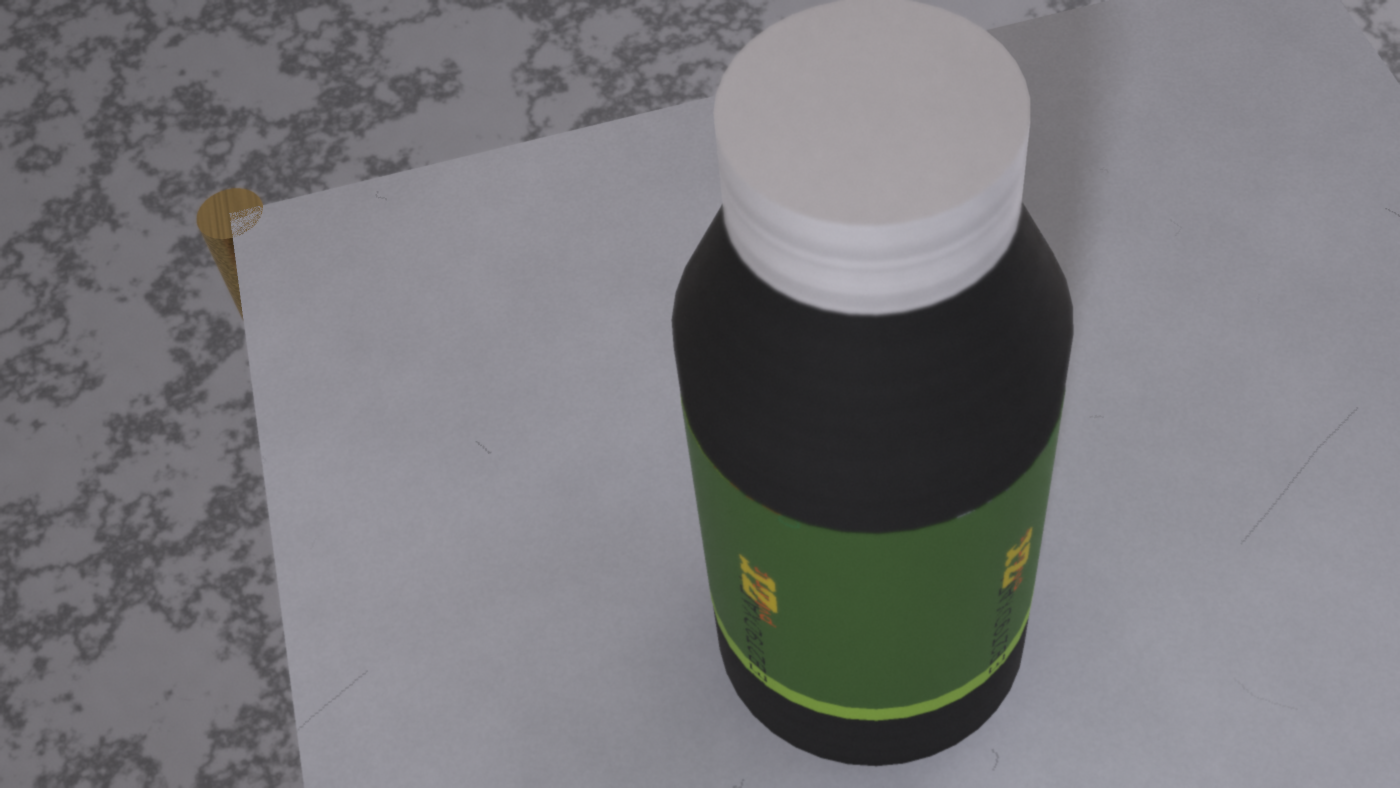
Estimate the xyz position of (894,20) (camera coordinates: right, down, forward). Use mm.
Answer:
(19, -37, 172)

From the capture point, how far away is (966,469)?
0.181 metres

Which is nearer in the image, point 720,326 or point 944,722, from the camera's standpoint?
point 720,326

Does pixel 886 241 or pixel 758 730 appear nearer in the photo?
pixel 886 241

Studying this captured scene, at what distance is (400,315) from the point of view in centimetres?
29.1

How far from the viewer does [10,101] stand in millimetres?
2227

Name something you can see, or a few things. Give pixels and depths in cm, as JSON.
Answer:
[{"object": "bottle", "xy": [872, 379], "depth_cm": 17.3}]

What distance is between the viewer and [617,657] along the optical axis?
251 mm

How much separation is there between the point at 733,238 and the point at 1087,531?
0.106 metres

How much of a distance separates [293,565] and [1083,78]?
0.526 ft

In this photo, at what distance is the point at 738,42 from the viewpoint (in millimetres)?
2184

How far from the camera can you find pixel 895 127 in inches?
6.45

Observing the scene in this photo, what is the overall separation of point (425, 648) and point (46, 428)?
1798mm

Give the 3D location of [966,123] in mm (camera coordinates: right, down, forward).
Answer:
(25, -25, 163)

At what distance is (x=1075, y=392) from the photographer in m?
0.271

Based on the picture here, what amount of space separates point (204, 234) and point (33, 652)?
1.591 meters

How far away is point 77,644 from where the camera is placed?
1.757 meters

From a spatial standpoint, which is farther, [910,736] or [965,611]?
[910,736]
